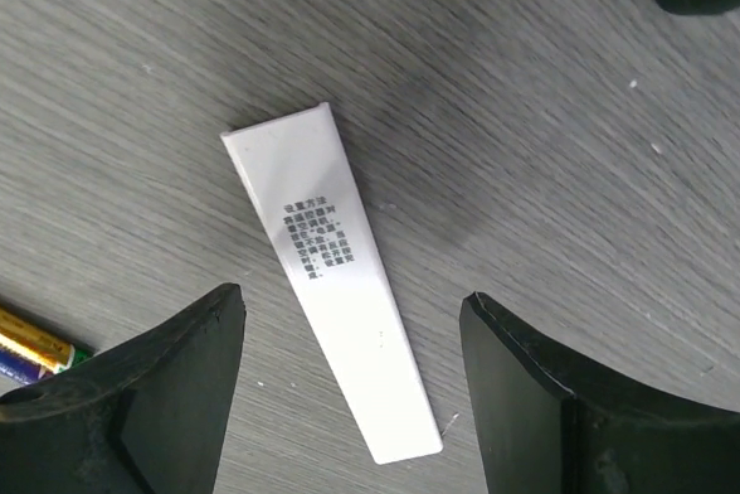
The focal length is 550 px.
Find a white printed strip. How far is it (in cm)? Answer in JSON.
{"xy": [290, 160], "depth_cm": 14.4}
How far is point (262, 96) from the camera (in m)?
0.138
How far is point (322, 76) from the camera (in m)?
0.136
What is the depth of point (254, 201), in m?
0.151
